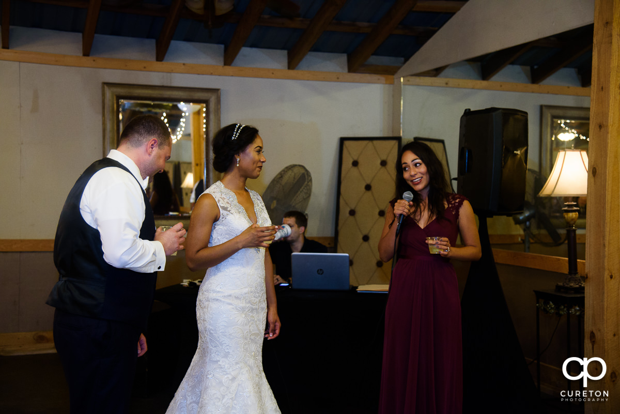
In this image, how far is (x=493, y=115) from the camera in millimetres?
2971

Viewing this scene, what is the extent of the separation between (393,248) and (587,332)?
1.17 m

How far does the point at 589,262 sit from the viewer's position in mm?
2803

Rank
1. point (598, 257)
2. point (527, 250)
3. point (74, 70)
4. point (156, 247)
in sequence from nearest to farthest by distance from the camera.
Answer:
1. point (156, 247)
2. point (598, 257)
3. point (527, 250)
4. point (74, 70)

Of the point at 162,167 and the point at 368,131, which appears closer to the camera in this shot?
the point at 162,167

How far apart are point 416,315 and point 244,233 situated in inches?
38.8

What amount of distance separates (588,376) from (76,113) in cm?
469

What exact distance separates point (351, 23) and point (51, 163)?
3209 mm

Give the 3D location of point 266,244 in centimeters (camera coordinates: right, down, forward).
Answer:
(-20, 17, 237)

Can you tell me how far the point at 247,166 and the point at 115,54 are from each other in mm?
3298

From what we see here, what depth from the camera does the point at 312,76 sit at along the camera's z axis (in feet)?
18.3

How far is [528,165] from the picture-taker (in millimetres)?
3971

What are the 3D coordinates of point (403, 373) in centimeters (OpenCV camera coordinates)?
(47, 84, 261)

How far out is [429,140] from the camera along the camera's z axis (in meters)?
5.06

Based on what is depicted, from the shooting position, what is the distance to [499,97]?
4355 mm

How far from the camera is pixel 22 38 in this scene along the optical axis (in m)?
4.82

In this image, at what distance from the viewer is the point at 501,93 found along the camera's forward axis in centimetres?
433

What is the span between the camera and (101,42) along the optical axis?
5.03m

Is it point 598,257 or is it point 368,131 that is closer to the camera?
point 598,257

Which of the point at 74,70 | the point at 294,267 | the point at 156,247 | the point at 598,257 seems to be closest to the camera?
the point at 156,247

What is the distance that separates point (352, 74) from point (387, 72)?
0.42 meters

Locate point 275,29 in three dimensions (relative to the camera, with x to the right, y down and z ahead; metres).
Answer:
(-0.35, -1.79, 5.20)

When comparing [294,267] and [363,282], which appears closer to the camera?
[294,267]
